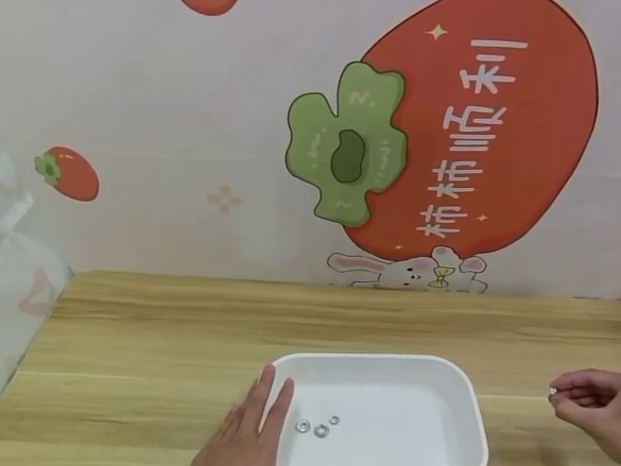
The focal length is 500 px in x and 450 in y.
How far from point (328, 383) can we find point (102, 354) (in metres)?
0.29

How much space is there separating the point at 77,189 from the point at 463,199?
1.541 feet

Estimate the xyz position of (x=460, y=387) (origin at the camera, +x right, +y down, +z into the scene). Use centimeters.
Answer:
(17.1, 19.4, 55.3)

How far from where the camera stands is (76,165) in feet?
1.96

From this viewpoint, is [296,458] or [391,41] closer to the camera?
[391,41]

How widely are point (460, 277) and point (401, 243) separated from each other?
0.412 ft

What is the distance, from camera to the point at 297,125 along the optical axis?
53.4 centimetres

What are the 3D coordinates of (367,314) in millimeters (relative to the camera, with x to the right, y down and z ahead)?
(82, 129, 706)

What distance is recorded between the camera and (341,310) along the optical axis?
71.4 cm

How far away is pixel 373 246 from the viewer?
66.7 centimetres

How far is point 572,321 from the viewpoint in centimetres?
70.1

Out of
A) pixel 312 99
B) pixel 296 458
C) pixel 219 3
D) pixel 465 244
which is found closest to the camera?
pixel 219 3

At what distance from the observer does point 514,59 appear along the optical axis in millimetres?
471

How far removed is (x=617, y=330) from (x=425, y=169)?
40.9 cm

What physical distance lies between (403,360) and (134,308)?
1.265ft

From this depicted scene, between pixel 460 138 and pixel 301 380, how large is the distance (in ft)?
1.18

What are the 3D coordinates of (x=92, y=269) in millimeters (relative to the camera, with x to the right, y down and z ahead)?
(-327, 61, 780)

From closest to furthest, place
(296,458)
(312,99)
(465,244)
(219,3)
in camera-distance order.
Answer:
(219,3) → (312,99) → (296,458) → (465,244)

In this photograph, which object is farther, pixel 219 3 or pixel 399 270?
pixel 399 270

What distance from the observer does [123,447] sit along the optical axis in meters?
0.56

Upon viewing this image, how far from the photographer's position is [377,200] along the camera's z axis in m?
0.60

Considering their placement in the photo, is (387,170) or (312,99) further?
(387,170)

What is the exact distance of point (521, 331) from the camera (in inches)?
26.85
